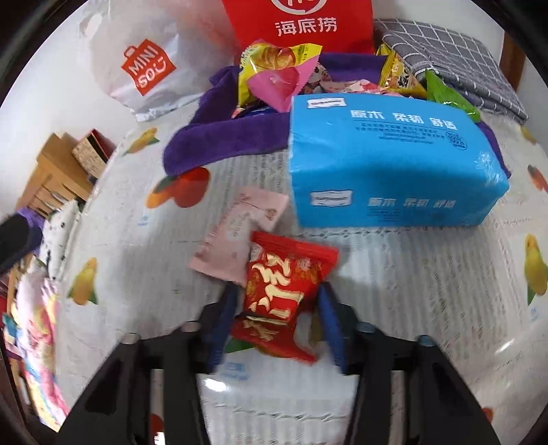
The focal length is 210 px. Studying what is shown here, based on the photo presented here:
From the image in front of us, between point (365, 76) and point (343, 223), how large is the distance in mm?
267

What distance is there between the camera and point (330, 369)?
0.104 m

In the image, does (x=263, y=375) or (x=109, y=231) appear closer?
(x=263, y=375)

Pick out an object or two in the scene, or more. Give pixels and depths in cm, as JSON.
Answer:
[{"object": "pink packet", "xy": [240, 236], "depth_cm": 13.7}, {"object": "blue tissue pack", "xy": [387, 161], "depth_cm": 9.5}, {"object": "fruit-print tablecloth", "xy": [394, 291], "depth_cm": 11.8}, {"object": "red snack packet", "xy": [279, 294], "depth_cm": 10.4}]

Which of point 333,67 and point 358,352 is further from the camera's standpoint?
point 333,67

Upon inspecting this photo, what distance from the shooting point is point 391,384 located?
0.146ft

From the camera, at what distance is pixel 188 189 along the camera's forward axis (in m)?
0.195

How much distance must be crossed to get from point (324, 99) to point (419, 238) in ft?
0.398

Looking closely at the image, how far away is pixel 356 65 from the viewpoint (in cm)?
24.0

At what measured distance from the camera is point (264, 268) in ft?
0.370

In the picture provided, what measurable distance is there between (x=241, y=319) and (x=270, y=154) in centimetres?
14.9

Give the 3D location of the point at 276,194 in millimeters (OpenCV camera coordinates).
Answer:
(-1, -30, 162)

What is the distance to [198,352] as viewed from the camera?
0.067m

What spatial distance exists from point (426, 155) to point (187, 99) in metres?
0.390

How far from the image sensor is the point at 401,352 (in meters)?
0.062

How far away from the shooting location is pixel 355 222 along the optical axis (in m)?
0.135

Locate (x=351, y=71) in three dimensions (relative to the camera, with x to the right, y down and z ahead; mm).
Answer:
(116, -256, 247)
